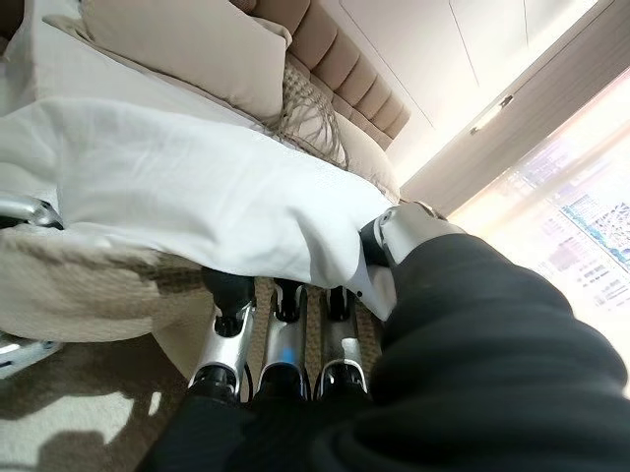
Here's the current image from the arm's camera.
Could you estimate how far point <101, 93> is from the camera?
[a] 1176 mm
[b] 268 mm
[c] 128 mm
[d] 562 mm
Answer: d
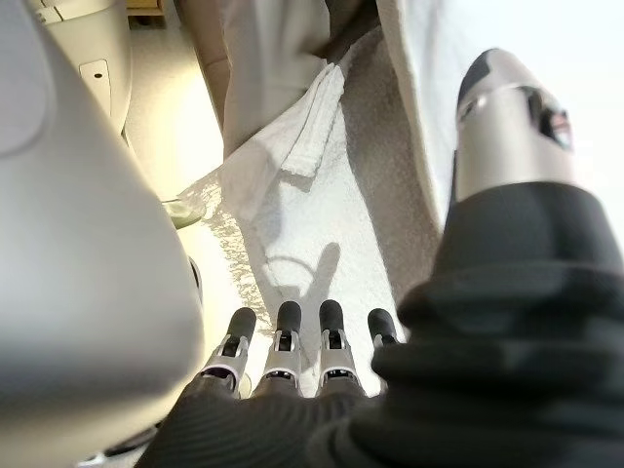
Could you estimate how far point <206, 163> is from the camera?
[a] 1141 mm
[b] 223 mm
[c] 384 mm
[d] 662 mm
Answer: d
